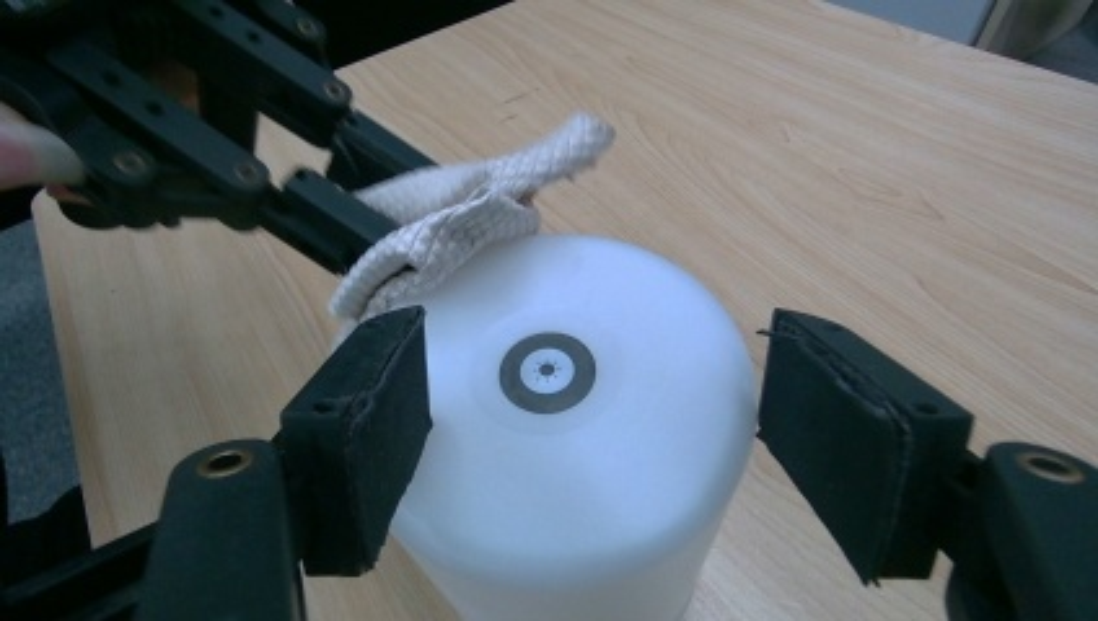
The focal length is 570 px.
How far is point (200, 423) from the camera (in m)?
0.256
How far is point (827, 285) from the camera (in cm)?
27.5
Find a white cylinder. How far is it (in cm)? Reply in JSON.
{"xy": [565, 500], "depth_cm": 8.0}
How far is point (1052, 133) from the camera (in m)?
0.336
